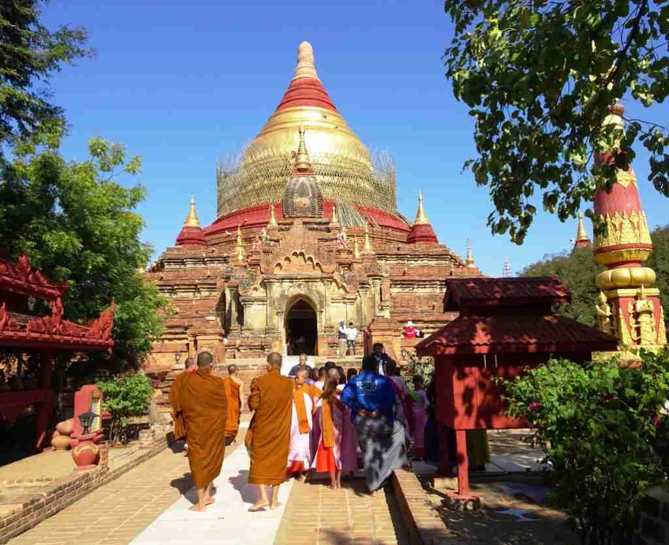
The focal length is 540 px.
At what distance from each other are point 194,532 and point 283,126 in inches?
1593

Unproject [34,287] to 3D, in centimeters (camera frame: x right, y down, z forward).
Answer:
(-551, 28, 991)

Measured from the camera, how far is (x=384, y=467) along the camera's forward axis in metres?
6.89

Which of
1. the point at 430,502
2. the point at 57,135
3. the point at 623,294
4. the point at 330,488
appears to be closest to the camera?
the point at 430,502

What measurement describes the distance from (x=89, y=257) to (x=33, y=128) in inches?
122

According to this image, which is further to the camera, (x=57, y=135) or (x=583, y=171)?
(x=57, y=135)

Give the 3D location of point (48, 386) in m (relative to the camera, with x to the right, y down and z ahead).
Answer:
(-5.91, 2.35, 11.16)

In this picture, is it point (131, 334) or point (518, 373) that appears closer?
point (518, 373)

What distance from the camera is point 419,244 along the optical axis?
34.2 m

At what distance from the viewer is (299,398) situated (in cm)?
741

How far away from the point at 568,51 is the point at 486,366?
360 cm

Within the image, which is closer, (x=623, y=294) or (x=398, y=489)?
(x=398, y=489)

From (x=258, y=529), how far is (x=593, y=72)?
5.47 metres

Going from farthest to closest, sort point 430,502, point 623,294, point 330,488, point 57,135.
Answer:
point 57,135 > point 623,294 > point 330,488 > point 430,502

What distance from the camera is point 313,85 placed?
49.0 m

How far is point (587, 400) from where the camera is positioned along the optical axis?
438cm

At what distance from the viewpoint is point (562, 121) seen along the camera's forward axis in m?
5.30

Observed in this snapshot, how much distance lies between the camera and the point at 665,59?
4875 millimetres

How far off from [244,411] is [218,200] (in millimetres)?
30202

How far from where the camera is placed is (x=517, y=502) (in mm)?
6570

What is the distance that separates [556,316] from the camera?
700cm

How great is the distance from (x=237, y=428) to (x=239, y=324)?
47.5 feet

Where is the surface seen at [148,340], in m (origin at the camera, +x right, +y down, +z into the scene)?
(-4.99, 1.82, 14.51)
